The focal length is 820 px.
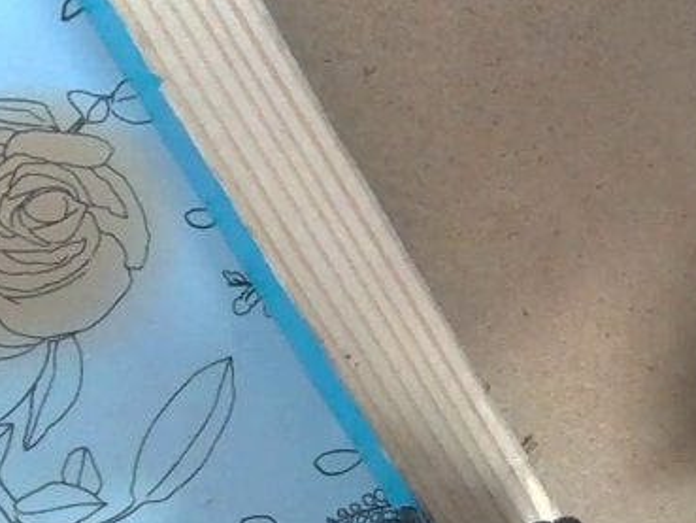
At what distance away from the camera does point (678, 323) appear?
11.5 cm

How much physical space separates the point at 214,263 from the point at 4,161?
2.7 cm

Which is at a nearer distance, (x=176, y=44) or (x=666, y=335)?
(x=176, y=44)

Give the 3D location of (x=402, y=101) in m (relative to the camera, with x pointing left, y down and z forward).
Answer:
(-0.007, -0.021, 0.105)

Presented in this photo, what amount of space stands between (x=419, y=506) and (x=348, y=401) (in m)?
0.02

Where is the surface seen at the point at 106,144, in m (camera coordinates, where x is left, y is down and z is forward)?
(0.029, -0.014, 0.107)

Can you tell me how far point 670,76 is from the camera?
0.12 m

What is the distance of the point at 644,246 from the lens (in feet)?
0.38

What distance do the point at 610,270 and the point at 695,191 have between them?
19mm

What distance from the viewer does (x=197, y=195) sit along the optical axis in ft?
0.36

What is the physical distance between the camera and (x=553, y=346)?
109 millimetres

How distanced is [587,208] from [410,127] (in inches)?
1.11

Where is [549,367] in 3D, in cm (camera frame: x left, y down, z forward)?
(-2.8, 1.4, 10.9)

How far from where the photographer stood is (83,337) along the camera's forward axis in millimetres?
105

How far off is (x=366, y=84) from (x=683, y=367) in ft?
0.20

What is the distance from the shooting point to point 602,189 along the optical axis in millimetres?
113

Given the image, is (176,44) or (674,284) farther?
(674,284)

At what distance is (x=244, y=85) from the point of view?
9.2cm

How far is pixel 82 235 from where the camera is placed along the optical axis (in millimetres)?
105

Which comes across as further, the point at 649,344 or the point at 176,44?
the point at 649,344
